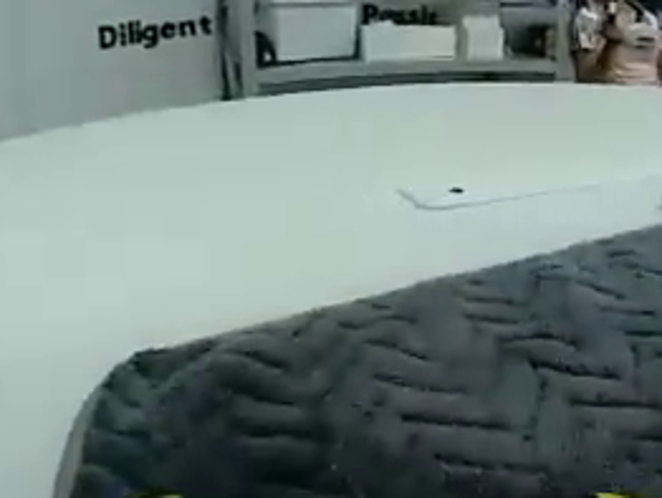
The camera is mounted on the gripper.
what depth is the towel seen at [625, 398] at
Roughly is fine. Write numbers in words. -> fifteen centimetres
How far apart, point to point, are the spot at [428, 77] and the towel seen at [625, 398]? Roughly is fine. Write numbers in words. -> two hundred sixty-eight centimetres
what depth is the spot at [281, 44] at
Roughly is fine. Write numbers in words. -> two hundred ten centimetres
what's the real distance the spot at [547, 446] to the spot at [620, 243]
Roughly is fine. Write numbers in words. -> seventeen centimetres
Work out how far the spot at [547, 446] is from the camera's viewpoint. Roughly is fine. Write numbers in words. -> thirteen centimetres
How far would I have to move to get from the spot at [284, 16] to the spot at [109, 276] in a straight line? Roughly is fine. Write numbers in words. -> two hundred three centimetres
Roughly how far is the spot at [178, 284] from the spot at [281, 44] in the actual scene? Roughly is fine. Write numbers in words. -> two hundred five centimetres
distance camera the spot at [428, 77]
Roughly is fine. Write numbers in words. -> two hundred sixty-three centimetres
